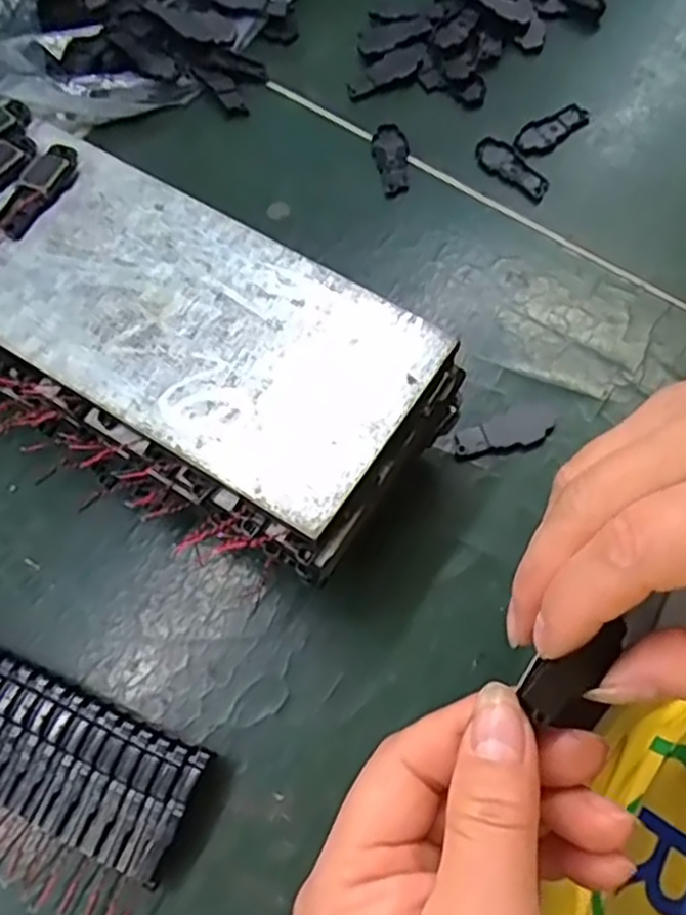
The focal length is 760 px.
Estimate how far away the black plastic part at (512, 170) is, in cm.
34.8
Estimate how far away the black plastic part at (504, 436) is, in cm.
29.2
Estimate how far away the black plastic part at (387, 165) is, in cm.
34.8
